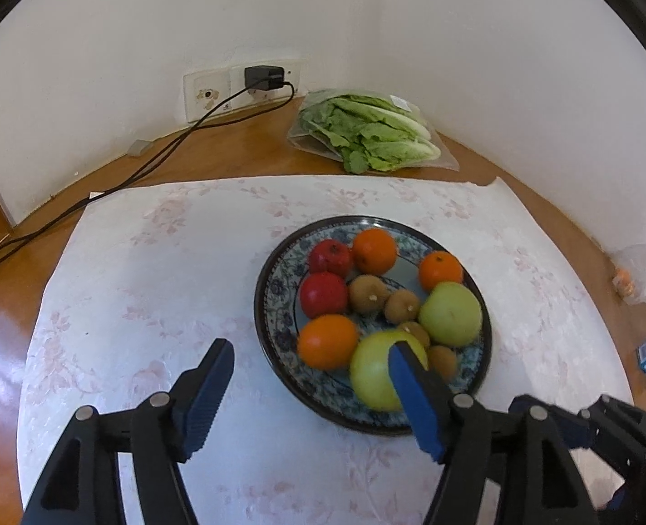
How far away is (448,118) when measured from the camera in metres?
0.512

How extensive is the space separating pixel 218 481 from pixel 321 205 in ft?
0.824

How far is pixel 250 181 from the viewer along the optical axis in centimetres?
29.7

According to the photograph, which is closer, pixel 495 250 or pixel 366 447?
pixel 366 447

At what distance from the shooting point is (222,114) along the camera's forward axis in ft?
1.401

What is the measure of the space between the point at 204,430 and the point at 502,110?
64.9 centimetres

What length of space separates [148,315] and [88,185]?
260 millimetres

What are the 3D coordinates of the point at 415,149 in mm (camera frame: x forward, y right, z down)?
(348, 128, -155)

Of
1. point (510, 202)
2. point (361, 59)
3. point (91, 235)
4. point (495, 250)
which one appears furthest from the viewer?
point (361, 59)

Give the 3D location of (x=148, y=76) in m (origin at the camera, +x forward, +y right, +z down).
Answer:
(0.282, -0.250, -0.276)

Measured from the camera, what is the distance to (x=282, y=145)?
368mm

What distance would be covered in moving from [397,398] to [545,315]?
221 millimetres

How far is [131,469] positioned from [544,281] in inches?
16.34

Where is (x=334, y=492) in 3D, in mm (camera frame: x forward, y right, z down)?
(115, 8, 126)

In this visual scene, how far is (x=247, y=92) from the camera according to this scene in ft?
1.443

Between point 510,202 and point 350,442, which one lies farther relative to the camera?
point 510,202

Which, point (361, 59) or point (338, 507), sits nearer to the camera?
point (338, 507)

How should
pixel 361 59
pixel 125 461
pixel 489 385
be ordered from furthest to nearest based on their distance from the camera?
pixel 361 59, pixel 489 385, pixel 125 461

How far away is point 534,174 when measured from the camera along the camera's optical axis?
444 mm

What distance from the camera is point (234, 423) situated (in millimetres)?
134

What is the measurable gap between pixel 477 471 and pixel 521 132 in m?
0.614

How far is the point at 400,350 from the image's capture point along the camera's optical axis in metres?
0.105

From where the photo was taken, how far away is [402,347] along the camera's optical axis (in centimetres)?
10.7
